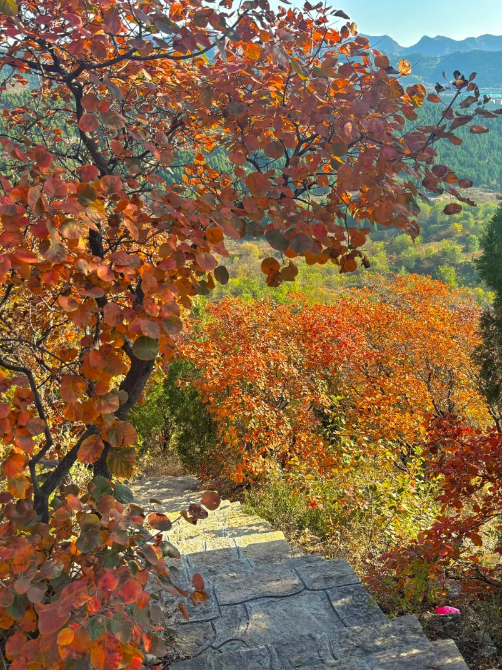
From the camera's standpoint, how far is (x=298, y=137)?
161cm

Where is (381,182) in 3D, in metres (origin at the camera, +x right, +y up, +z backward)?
(0.37, 0.43, -1.52)

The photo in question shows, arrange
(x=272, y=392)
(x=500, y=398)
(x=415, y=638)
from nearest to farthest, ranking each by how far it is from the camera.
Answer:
(x=415, y=638), (x=500, y=398), (x=272, y=392)

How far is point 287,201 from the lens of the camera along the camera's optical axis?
1499 millimetres

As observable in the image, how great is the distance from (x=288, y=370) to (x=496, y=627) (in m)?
4.31

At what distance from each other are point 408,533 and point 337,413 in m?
3.38

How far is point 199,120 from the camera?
2.12 meters

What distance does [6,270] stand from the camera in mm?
1216

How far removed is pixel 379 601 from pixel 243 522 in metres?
1.61

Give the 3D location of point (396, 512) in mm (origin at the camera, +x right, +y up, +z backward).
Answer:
(1149, -1388, -4449)

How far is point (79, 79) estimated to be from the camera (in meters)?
1.95

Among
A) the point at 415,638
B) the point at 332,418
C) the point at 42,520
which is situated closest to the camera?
the point at 42,520

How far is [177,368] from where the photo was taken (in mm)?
7864

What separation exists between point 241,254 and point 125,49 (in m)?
36.4

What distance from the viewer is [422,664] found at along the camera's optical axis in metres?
2.09

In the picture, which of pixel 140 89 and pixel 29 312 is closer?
pixel 140 89

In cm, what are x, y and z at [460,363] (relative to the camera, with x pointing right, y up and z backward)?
(347, -47, -915)

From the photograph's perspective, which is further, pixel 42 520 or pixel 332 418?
pixel 332 418

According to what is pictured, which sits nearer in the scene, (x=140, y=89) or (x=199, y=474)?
(x=140, y=89)

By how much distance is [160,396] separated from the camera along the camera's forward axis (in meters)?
7.80

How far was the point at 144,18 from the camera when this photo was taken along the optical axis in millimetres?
1375

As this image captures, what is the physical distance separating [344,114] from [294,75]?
0.33 meters

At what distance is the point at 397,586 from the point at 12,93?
4913mm
